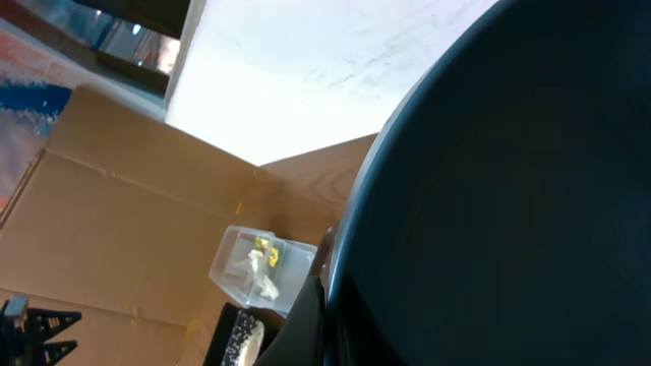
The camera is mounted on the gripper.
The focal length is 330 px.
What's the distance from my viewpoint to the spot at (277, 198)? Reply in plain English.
The estimated depth of the spot at (277, 198) from the camera is 92.3 centimetres.
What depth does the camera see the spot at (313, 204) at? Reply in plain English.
The spot at (313, 204) sits 72.1 centimetres from the camera.
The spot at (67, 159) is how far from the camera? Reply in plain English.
The distance between the lens and the spot at (67, 159) is 97.5 centimetres.
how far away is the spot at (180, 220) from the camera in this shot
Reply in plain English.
Along the camera's viewing axis, the spot at (180, 220) is 111.5 centimetres out.
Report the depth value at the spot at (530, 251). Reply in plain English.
The distance between the lens and the spot at (530, 251) is 12.7 centimetres.
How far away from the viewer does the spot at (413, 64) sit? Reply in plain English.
Looking through the camera, the spot at (413, 64) is about 41.1 centimetres away.
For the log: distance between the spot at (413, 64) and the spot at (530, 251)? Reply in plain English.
In the real scene, the spot at (413, 64) and the spot at (530, 251) are separated by 33.4 centimetres, point to point.
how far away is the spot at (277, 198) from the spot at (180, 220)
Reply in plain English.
A straight line from the spot at (180, 220) to the spot at (277, 198) would be 41.2 centimetres long.
